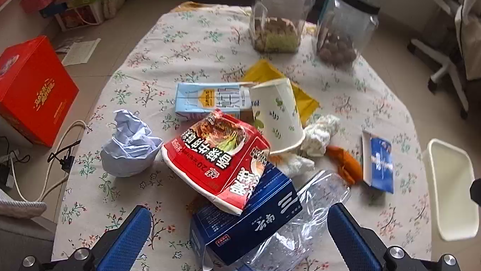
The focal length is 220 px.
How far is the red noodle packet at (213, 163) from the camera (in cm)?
22.3
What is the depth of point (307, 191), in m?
0.25
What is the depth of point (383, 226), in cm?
26.2
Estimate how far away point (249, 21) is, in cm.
42.8
